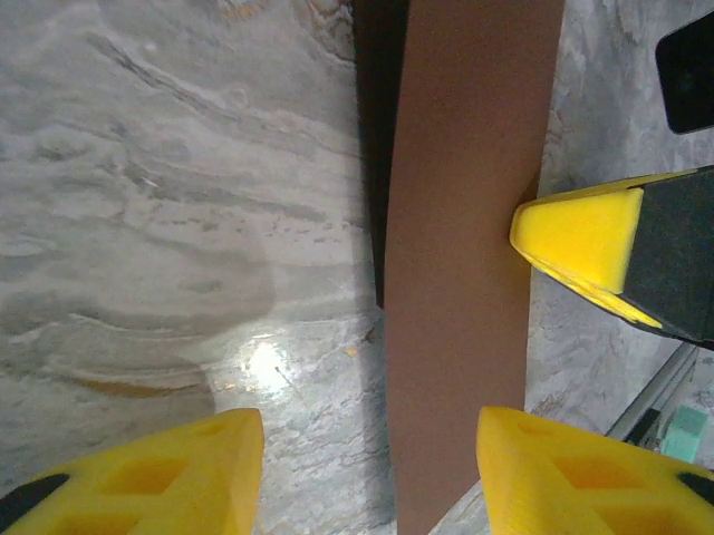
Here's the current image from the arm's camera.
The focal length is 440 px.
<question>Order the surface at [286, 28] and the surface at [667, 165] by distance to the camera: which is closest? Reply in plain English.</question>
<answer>It's the surface at [286, 28].</answer>
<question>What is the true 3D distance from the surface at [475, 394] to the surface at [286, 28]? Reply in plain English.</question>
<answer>14.4 cm or so.</answer>
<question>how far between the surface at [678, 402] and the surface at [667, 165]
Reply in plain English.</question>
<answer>My estimate is 39.3 cm.</answer>
